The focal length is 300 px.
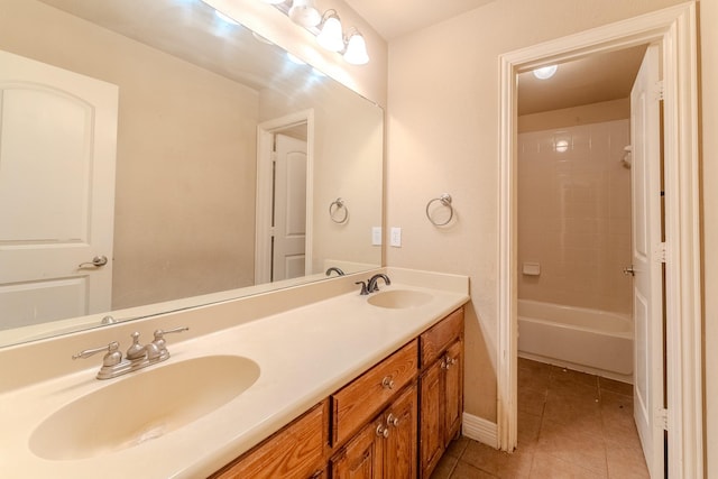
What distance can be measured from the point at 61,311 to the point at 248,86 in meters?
1.05

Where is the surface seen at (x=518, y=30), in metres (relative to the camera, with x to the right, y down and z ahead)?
(0.81, -1.06, 1.54)

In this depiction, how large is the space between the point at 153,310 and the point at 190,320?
116mm

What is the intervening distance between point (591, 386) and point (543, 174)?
6.50 feet

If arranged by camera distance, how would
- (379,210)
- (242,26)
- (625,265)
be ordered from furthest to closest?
(625,265) → (379,210) → (242,26)

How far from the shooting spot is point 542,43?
1.48 m

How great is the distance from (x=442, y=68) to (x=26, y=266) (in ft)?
6.54

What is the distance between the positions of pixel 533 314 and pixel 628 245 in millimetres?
1035

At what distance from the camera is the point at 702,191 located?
1.18 metres

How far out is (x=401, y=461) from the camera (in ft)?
3.55

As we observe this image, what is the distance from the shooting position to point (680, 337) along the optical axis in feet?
3.96

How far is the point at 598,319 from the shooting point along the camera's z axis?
281 cm

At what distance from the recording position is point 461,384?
5.42 ft

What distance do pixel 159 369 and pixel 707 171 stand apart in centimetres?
197

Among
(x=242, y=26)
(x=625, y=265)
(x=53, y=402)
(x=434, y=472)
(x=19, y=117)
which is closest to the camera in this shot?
(x=53, y=402)

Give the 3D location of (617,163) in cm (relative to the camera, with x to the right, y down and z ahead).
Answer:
(235, -69, 276)

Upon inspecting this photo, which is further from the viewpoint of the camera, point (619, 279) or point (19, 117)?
point (619, 279)

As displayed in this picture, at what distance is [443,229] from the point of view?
1774mm

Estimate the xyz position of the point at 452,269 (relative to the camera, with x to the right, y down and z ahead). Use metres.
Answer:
(0.54, 0.17, 1.75)

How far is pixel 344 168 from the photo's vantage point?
1857 millimetres

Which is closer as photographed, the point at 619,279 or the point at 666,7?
the point at 666,7

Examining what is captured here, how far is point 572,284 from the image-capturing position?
9.77 feet

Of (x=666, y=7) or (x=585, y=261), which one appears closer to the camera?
(x=666, y=7)
